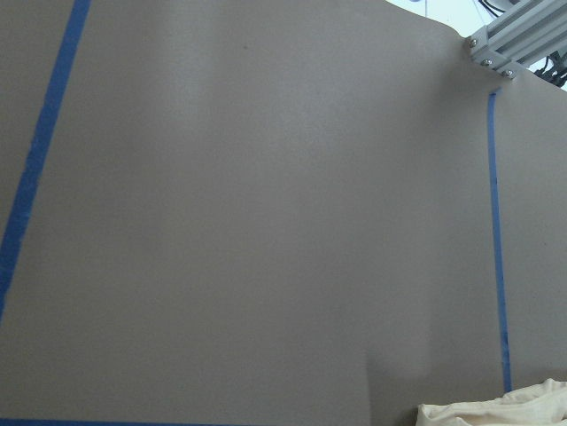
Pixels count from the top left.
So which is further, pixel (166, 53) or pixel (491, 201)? pixel (491, 201)
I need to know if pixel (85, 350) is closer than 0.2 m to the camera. no
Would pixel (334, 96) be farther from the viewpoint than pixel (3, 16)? yes
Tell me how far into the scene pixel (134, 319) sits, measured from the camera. 0.254 m
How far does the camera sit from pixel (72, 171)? 0.259 m
